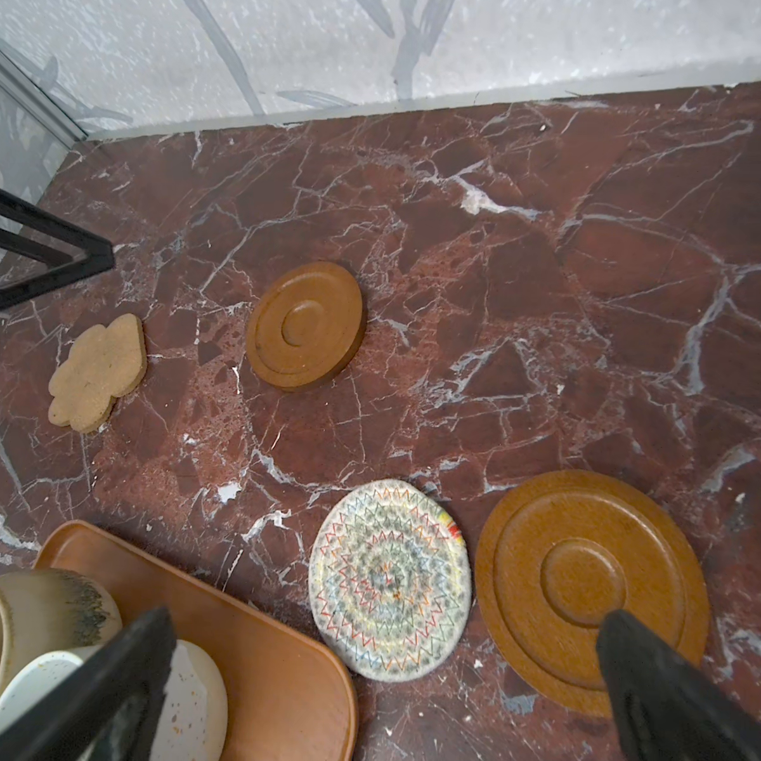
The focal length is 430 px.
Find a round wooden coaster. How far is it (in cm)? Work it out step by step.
Pixel: (583, 550)
Edge pixels: (496, 642), (679, 530)
Size in the image = √((679 - 496)² + (642 - 530)²) = 215 px
Real size ≈ 10.8 cm
Depth = focal length × real size / size in the image = 430 × 10.8 / 215 = 21.6 cm
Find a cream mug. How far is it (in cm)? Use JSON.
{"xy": [16, 616], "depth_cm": 25.0}
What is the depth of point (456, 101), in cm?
41.0
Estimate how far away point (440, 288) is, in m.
0.333
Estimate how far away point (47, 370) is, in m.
0.479
